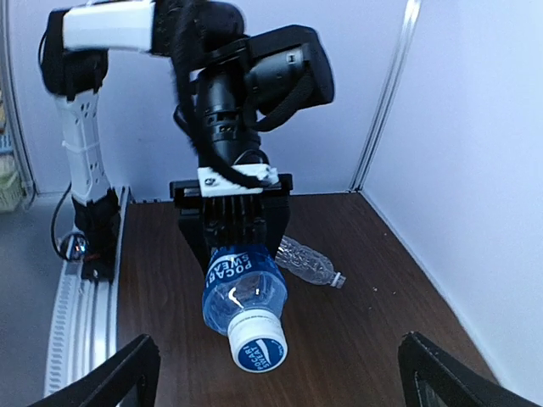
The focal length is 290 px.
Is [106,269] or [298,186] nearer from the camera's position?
[106,269]

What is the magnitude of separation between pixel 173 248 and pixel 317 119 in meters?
0.502

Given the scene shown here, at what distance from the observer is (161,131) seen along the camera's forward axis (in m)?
0.656

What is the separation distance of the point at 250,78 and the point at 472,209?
1.928 feet

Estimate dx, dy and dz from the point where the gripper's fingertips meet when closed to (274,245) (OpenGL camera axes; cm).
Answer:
(-0.3, 1.8, -14.6)

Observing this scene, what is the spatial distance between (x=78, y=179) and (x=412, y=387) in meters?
0.507

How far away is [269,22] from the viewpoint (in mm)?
567

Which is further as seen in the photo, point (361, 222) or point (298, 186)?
point (298, 186)

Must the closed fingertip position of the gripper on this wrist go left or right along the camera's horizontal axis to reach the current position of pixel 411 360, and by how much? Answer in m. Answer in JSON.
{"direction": "right", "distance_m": 0.046}

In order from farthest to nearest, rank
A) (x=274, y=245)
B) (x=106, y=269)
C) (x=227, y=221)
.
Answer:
(x=106, y=269) → (x=274, y=245) → (x=227, y=221)

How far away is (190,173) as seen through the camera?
2.473ft

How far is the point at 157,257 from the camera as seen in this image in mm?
558

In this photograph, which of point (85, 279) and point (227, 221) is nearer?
point (227, 221)

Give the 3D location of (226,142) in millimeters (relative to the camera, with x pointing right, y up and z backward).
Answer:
(-40, 48, -227)

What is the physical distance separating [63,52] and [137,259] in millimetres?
415

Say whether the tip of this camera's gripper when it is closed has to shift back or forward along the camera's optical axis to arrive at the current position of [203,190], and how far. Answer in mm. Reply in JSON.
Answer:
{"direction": "forward", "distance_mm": 71}

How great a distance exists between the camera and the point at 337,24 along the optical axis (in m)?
0.611

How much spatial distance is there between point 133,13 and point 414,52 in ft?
2.374

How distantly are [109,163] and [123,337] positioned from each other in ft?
1.493

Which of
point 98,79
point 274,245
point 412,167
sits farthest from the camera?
point 412,167

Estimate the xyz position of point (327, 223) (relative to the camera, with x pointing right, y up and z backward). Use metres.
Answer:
(0.137, -0.057, -0.749)

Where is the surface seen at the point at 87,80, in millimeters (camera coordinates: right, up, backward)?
(-269, 174, -326)

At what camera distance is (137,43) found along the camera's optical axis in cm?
23.2

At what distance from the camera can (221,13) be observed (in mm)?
210

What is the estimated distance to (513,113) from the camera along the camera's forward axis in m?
0.426

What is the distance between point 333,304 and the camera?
540mm

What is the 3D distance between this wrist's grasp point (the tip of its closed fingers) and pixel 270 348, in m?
0.048
